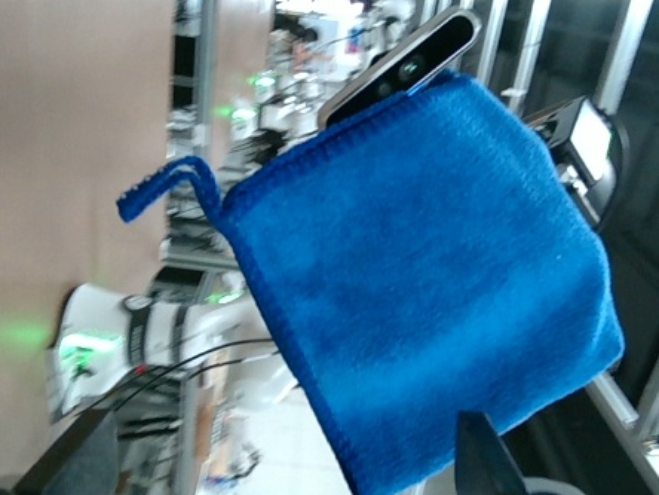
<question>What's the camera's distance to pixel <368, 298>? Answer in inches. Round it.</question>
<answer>7</answer>
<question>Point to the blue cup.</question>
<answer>not in this picture</answer>
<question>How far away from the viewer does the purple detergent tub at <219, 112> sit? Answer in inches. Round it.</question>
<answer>not visible</answer>
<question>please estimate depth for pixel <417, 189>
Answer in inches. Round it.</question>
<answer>8</answer>
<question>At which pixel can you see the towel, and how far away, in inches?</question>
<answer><437, 296>, 7in</answer>
